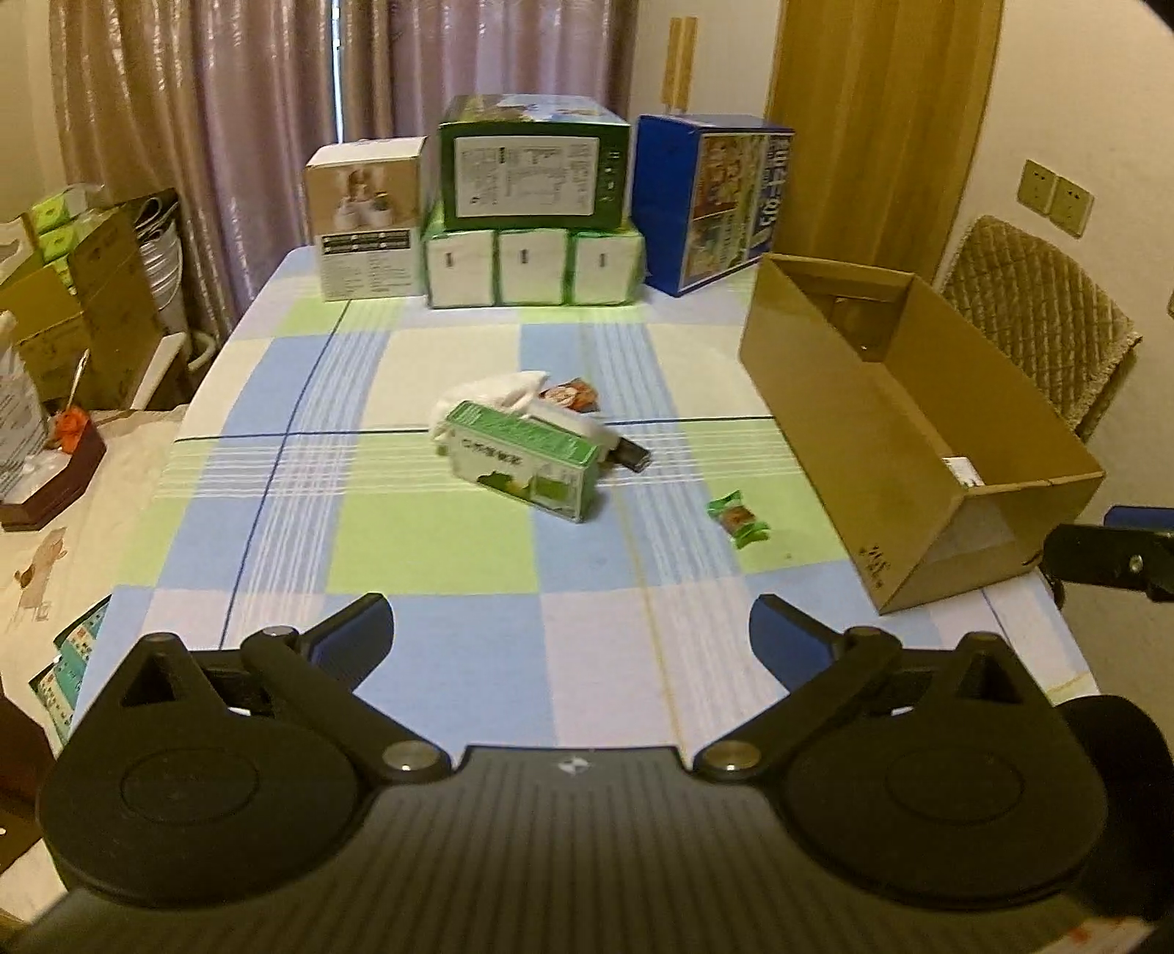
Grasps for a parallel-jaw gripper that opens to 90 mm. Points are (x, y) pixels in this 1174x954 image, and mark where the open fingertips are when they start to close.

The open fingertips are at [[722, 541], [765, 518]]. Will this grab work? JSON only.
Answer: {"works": true}

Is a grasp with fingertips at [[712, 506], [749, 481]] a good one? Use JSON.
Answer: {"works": false, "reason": "finger_hits_object"}

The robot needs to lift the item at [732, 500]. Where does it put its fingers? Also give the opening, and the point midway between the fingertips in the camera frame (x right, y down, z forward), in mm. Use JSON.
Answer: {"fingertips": [[723, 489], [768, 547]], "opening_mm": 64, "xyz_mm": [134, 41, 412]}

